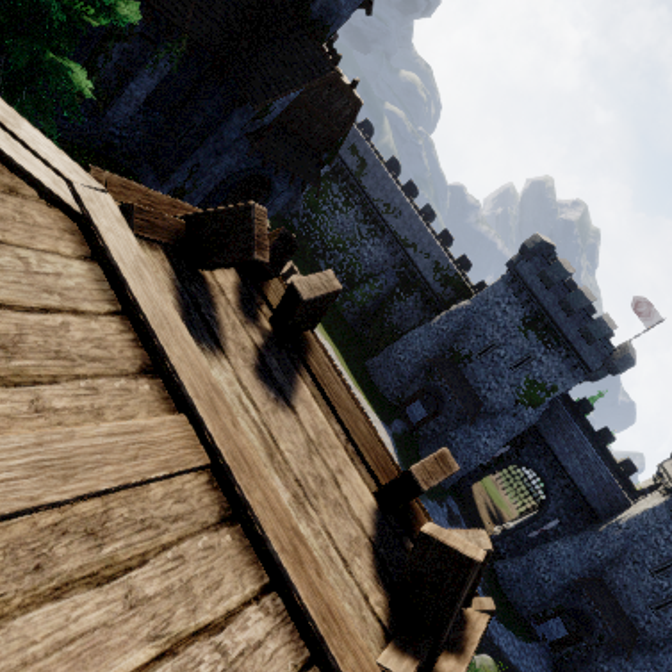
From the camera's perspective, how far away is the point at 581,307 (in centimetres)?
4122

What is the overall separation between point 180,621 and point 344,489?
1.39 meters

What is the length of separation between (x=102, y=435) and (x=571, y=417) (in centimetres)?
4749

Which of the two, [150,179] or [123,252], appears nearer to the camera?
[123,252]

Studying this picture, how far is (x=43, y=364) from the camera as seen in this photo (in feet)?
6.35

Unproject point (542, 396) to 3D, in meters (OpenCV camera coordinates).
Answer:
(15.65, 4.75, 42.84)

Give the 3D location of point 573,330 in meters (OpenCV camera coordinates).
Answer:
(17.35, -0.21, 41.85)

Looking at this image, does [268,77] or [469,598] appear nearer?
[469,598]

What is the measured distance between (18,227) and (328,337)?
4247cm

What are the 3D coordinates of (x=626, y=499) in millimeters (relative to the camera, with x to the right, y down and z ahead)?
(22162, 12629, 42433)

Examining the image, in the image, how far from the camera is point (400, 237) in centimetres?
5114

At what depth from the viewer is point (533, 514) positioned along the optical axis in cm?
4758

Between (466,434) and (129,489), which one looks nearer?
(129,489)

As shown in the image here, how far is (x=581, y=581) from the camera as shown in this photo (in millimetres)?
39963

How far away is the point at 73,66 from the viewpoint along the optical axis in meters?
16.8

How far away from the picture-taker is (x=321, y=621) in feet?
6.81

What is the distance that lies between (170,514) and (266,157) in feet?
81.8

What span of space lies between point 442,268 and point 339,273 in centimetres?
992

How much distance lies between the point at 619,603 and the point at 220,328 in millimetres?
46644

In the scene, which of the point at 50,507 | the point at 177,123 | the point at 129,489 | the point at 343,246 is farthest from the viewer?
the point at 343,246

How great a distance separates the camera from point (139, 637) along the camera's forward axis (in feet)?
5.09

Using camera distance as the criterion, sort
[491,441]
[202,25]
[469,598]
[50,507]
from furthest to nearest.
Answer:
[491,441] → [202,25] → [469,598] → [50,507]

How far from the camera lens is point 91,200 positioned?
8.86 ft
